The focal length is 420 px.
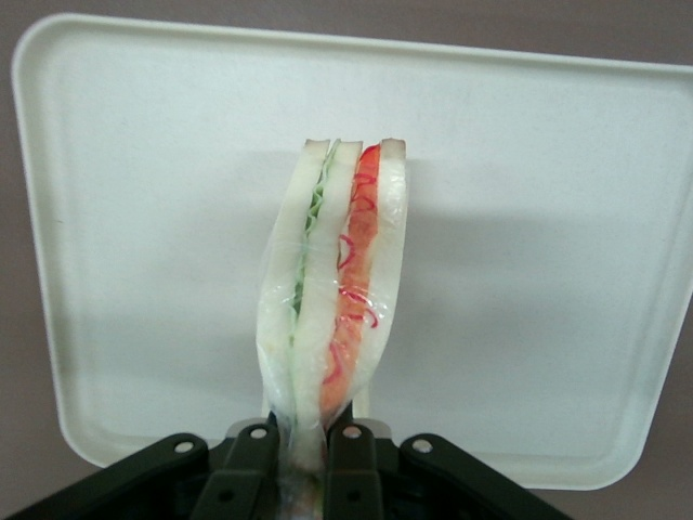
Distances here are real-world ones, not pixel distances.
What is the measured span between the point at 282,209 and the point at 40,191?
175 millimetres

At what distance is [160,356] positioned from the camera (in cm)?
26.2

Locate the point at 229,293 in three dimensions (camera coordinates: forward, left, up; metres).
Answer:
(0.251, 0.072, -0.016)

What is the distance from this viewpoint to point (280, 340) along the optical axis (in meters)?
0.12

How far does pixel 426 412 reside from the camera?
0.903ft

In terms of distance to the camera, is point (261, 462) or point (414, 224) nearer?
point (261, 462)

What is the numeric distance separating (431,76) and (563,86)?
7.1 centimetres

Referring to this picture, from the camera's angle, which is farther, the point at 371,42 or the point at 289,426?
the point at 371,42

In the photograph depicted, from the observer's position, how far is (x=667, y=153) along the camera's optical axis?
23.1 cm

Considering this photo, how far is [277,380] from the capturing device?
123mm

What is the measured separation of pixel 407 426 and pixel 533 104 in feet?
0.69

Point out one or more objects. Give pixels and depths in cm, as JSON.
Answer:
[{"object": "tray", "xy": [520, 271], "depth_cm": 24.9}]

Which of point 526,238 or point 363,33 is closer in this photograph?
point 363,33

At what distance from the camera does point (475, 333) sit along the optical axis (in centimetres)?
26.0

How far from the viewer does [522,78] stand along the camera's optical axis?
0.721 ft

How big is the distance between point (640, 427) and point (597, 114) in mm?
206

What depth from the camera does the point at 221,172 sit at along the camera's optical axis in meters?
0.23

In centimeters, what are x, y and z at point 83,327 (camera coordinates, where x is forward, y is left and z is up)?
(25.5, 16.2, -3.8)
